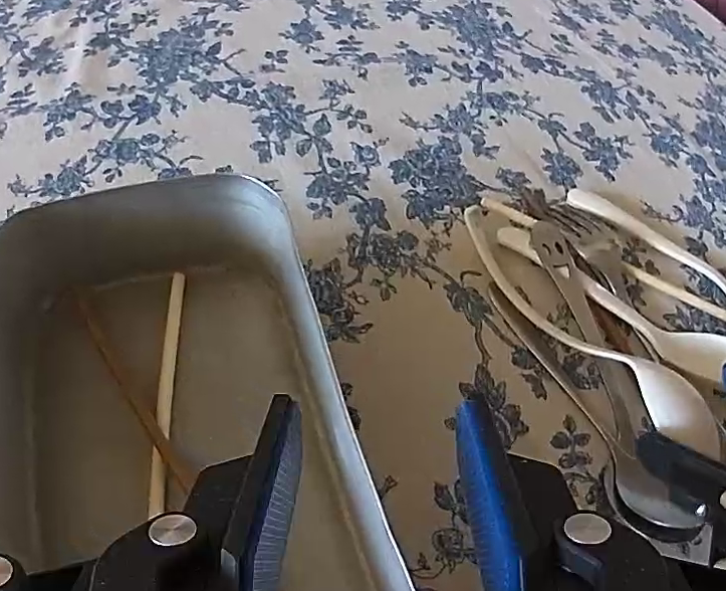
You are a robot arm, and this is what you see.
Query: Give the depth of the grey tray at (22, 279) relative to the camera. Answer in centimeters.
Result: 22.8 centimeters
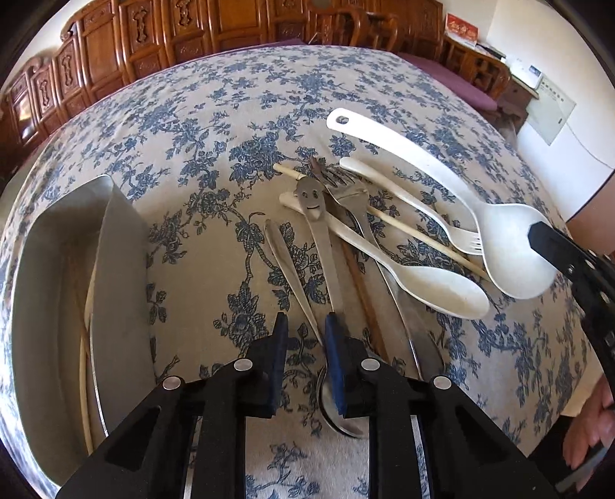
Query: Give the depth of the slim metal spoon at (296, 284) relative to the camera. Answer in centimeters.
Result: 14.2 centimeters
